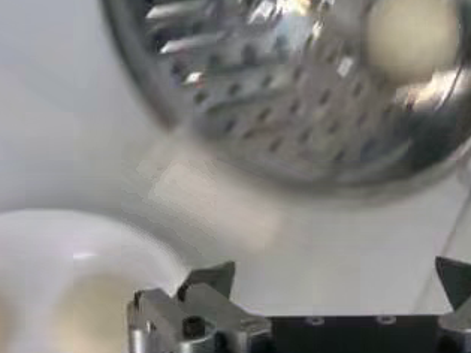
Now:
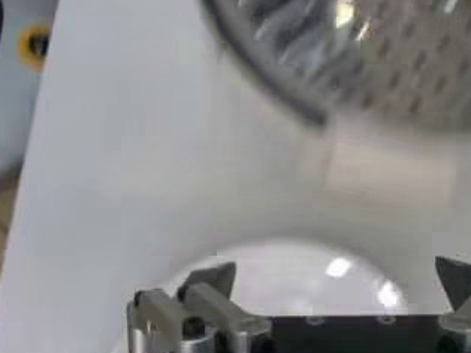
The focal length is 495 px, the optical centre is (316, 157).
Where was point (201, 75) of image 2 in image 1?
[91, 28]
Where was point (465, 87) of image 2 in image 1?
[329, 146]
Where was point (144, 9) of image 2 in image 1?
out of view
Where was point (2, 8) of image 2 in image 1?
out of view
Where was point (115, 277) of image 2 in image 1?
out of view
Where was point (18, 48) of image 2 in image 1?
out of view
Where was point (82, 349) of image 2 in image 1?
out of view
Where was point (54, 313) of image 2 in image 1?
out of view
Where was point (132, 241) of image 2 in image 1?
out of view
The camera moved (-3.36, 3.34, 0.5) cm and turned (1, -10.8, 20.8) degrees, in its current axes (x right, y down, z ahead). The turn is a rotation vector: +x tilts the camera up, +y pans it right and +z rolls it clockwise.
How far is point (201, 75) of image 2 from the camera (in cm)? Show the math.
In image 1: (91, 28)
Lens distortion: small
Without the rotation = (91, 28) rotated by (-1, 10.8, -20.8) degrees = (168, 111)
Disparity in y = 111 - 75 = 36 px
Pixels from centre = 111 - 157 = -46 px
Depth = (focal length * move down - pixels from centre * move ahead) / disparity = (495 * 3.34 - (-46) * 0.5) / 36 = (1653.3 - (-23)) / 36 = 1676.3 / 36 = 46.6 cm
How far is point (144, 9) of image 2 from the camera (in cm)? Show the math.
In image 1: out of view, so can't triangulate
Depth by eye: about 45.7 cm
